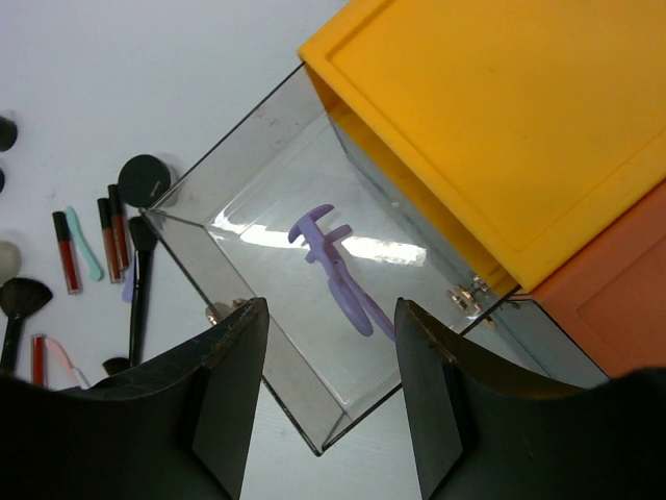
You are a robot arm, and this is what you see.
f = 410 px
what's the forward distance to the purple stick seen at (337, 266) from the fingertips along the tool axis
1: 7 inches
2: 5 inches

1

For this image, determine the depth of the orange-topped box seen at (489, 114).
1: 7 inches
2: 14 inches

1

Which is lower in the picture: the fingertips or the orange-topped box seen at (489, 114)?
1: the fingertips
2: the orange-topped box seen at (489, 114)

1

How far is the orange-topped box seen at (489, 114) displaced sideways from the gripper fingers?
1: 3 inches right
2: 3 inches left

1

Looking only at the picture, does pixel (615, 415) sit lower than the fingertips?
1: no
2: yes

2

